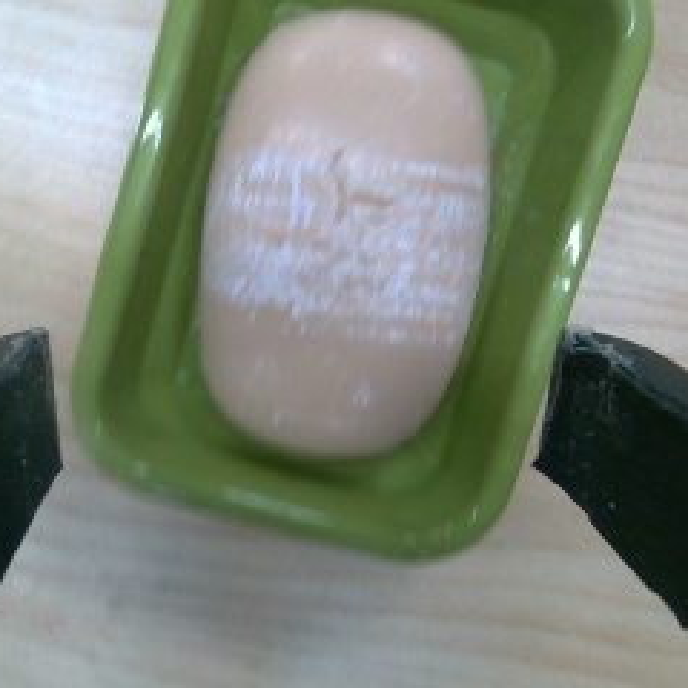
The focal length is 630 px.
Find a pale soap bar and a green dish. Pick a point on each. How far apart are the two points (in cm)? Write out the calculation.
Pale soap bar: pixel (342, 233), depth ≈ 11.5 cm
Green dish: pixel (150, 356), depth ≈ 13.7 cm
Offset across the image ≈ 4.6 cm
Depth offset = 13.7 − 11.5 = 2.2 cm
Distance = √(offset across the image² + depth offset²) = √(4.6² + 2.2²) = 5.1 cm
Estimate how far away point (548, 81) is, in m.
0.14
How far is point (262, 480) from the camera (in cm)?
12.7
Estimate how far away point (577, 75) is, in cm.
13.1
